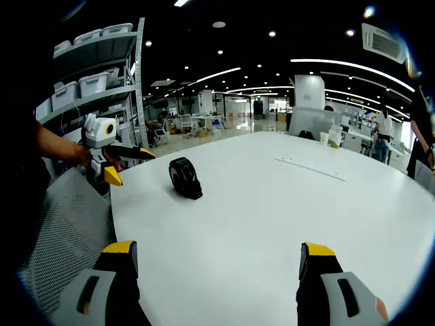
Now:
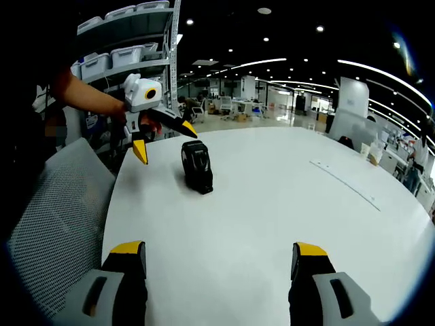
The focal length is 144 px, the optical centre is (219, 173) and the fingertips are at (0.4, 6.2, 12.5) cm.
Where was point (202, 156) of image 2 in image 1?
[190, 169]
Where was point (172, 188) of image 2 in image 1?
[167, 199]
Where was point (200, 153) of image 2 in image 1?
[187, 167]
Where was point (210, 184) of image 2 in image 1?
[199, 190]
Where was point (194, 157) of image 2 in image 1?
[183, 171]
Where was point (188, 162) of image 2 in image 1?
[179, 176]
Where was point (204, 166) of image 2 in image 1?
[192, 177]
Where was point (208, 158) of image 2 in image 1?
[194, 170]
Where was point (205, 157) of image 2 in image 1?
[192, 169]
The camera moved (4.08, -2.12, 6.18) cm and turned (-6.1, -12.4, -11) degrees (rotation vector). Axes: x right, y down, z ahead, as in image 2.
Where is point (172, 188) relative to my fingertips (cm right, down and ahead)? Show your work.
In image 1: (167, 199)
Lens distortion: small
With the camera's turn undone = (167, 199) rotated by (6.1, 12.4, 11) degrees = (198, 176)
Parallax in x = 198 - 172 = 26 px
Pixels from centre = 198 - 219 = -21 px
Depth = (focal length * move right - pixels from centre * move ahead) / parallax = (144 * 4.08 - (-21) * 6.18) / 26 = (587.52 - (-129.78)) / 26 = 717.3 / 26 = 27.6 cm
Right of the camera ~ -9.3 cm
Down from the camera ~ 3.0 cm
From the fingertips = (right, down, depth) - fingertips = (-9.3, 3.0, 27.6) - (0.4, 6.2, 12.5) = (-9.7, -3.2, 15.1) cm
Between the fingers? no
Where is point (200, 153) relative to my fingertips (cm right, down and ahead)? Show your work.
In image 1: (187, 167)
Lens distortion: small
With the camera's turn undone = (187, 167) rotated by (6.1, 12.4, 11) degrees = (221, 149)
Parallax in x = 221 - 200 = 21 px
Pixels from centre = 221 - 219 = 2 px
Depth = (focal length * move right - pixels from centre * move ahead) / parallax = (144 * 4.08 - 2 * 6.18) / 21 = (587.52 - 12.36) / 21 = 575.16 / 21 = 27.4 cm
Right of the camera = (x - centre x) * depth / focal length = (200 - 219) * 27.4 / 144 = -3.6 cm
Down from the camera = (y - centre y) * depth / focal length = (153 - 173) * 27.4 / 144 = -3.8 cm
From the fingertips = (right, down, depth) - fingertips = (-3.6, -3.8, 27.4) - (0.4, 6.2, 12.5) = (-4.0, -10.0, 14.9) cm
Between the fingers? no
